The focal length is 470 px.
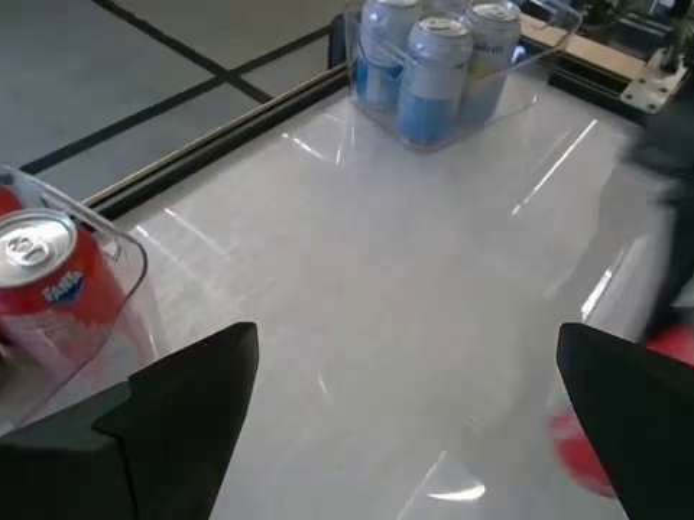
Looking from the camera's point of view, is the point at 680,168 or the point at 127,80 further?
the point at 127,80

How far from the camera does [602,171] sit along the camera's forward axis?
517 mm

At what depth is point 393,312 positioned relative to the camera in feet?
1.26

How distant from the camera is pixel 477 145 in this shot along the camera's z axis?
0.54 m

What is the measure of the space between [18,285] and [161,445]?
0.734 feet

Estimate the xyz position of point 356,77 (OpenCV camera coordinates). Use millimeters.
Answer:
(12, -214, 550)

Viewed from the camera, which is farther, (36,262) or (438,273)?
(438,273)

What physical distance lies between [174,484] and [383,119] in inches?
20.39

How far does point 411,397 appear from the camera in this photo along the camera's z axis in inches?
13.32

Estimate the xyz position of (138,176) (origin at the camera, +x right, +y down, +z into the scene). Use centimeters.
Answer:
(-19.6, -7.8, 45.2)

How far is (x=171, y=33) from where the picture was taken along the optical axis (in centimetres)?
250.6

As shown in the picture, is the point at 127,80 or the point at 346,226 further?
the point at 127,80

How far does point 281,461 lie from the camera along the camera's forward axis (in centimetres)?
30.8

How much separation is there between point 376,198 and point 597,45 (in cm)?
48.4

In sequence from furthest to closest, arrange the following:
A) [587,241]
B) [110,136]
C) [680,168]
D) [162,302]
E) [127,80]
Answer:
[127,80], [110,136], [587,241], [162,302], [680,168]

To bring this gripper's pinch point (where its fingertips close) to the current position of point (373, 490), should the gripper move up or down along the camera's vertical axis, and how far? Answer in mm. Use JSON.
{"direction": "down", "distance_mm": 128}

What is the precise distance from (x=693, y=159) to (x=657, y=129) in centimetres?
1.9

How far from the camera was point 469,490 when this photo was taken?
29.9 centimetres

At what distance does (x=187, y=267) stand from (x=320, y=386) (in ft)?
0.52

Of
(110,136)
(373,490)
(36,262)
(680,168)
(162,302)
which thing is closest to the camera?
(680,168)

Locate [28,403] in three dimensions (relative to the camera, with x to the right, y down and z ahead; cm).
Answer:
(-21.5, 9.8, 32.5)

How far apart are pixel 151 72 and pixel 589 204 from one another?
2290 mm

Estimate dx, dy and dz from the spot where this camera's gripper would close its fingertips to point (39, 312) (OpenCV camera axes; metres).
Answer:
(-0.178, 0.008, 0.146)

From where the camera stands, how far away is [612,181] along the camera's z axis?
0.51 metres

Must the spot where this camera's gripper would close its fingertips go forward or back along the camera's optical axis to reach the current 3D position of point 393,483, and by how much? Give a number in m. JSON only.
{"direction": "forward", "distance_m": 0.192}

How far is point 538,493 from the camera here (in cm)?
29.9

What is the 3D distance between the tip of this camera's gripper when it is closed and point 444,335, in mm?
274
